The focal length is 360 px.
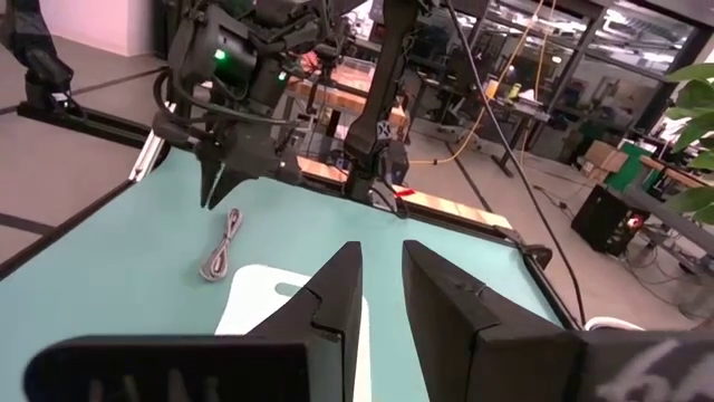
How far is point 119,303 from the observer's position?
14.90 inches

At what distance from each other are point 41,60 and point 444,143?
12.640 feet

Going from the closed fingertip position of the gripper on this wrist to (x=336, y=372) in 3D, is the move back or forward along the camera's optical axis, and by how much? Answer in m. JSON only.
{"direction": "back", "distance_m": 0.056}

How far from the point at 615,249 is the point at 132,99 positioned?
4.117 metres

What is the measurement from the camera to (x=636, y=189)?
2986mm

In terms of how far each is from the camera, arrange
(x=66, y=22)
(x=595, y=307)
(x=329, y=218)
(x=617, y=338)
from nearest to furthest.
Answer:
(x=617, y=338) < (x=329, y=218) < (x=595, y=307) < (x=66, y=22)

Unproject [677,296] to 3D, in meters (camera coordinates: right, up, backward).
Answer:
(2.308, -0.697, -2.558)

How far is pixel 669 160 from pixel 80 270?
394.5 centimetres

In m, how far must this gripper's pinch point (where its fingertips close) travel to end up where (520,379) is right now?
0.063

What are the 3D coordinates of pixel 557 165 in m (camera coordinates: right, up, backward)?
(2.718, 0.448, -4.838)

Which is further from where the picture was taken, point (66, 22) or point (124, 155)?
point (66, 22)

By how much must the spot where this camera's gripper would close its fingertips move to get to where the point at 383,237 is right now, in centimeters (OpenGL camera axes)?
(3.8, -4.8, -52.4)

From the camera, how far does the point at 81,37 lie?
3.642m

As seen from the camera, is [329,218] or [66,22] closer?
[329,218]

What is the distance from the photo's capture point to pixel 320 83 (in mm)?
1541

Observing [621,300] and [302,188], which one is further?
[621,300]

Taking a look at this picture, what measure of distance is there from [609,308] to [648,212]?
42.44 inches

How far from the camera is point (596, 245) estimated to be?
9.543 ft

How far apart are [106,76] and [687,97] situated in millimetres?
3974

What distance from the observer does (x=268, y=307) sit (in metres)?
0.388

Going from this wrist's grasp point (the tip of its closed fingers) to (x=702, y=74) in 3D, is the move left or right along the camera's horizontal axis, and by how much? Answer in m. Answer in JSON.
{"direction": "right", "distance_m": 0.275}

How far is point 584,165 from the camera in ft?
15.554

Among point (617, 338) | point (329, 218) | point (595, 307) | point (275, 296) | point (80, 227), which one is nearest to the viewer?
point (617, 338)

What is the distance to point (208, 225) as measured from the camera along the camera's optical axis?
1.733 ft

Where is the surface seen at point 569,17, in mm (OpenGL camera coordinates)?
(2340, 1983, -3905)

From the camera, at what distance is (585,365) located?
0.037 meters

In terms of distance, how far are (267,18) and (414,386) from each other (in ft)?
1.396
